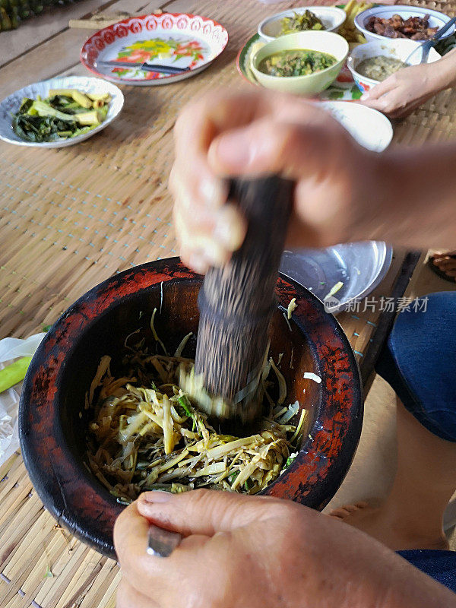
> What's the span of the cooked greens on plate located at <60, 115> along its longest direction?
0.5 ft
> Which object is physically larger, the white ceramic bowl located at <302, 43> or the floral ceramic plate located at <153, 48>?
the floral ceramic plate
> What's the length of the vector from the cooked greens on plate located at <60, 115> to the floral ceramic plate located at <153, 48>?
0.9 ft
